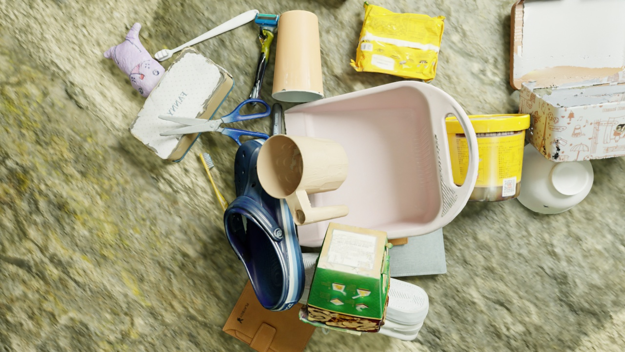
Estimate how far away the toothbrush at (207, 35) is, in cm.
71.0
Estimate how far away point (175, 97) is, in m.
0.669
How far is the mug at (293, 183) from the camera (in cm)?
61.0
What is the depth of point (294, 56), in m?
0.636
